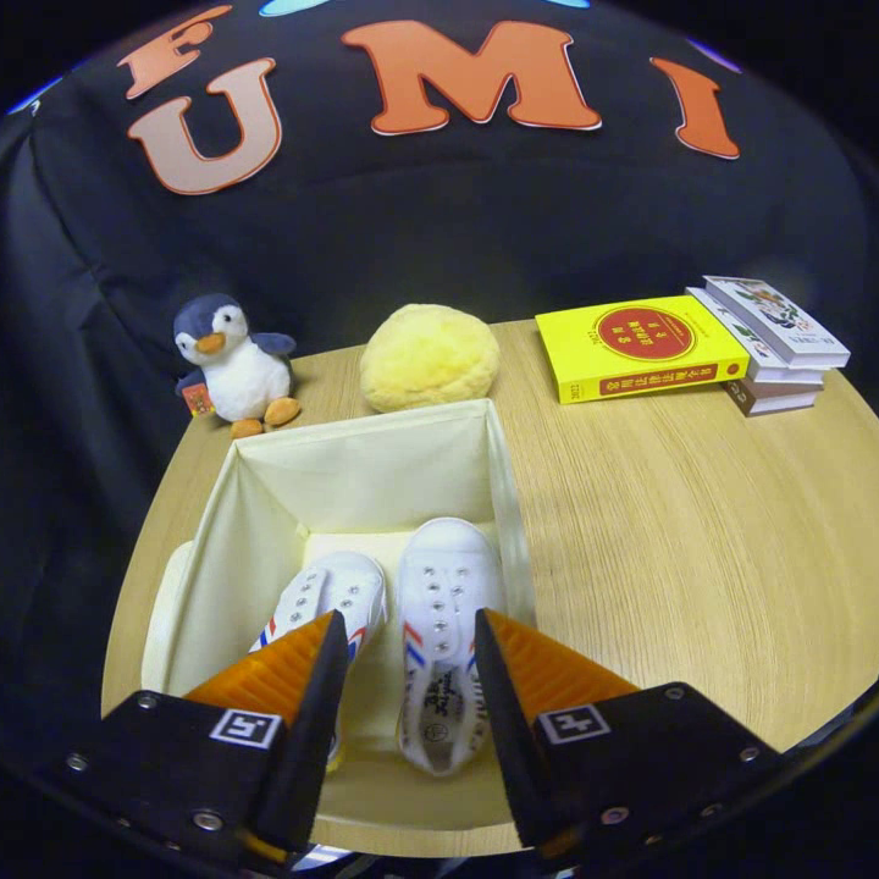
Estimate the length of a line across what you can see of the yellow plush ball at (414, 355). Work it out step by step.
Physical span ≈ 15.4 cm
Endpoints: (360, 363), (497, 343)
Span in pixels = √((497 - 360)² + (363 - 343)²) = 138 px
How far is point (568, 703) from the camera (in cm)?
7.7
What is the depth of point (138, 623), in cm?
34.3
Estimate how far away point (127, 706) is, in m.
0.059
